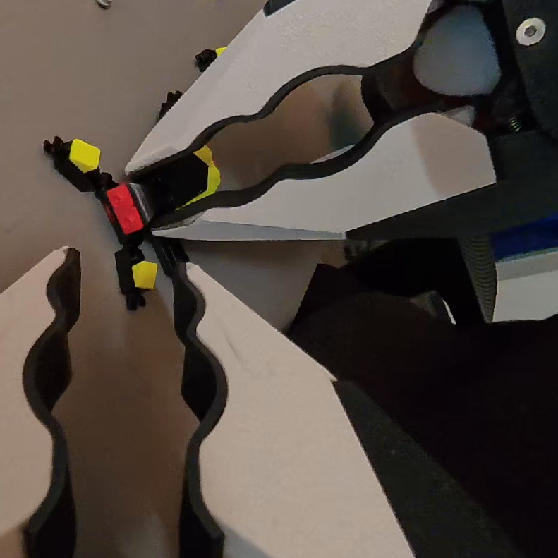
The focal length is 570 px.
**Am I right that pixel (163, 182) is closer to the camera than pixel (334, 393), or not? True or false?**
False.

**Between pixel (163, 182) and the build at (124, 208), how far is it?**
0.8 inches.

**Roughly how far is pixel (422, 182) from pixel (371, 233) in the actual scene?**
0.7 inches.

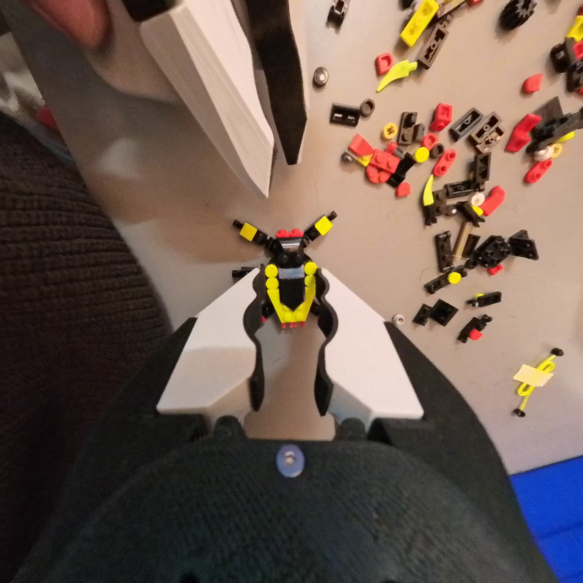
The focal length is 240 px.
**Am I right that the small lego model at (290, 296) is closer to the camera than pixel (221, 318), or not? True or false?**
False.

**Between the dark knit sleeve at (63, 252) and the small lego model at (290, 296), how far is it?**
4.5 inches.

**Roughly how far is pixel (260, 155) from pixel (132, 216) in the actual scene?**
4.1 inches.

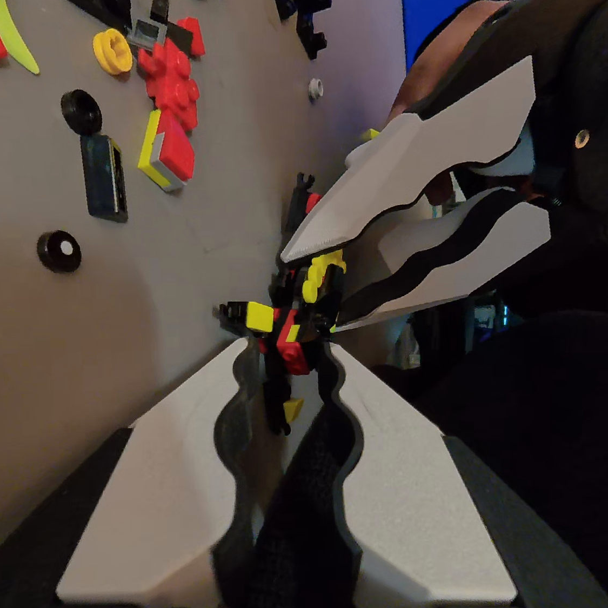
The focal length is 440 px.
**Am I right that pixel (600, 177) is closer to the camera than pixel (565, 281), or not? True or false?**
True.

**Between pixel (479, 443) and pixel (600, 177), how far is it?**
4.9 inches.

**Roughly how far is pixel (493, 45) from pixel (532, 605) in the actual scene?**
6.3 inches.

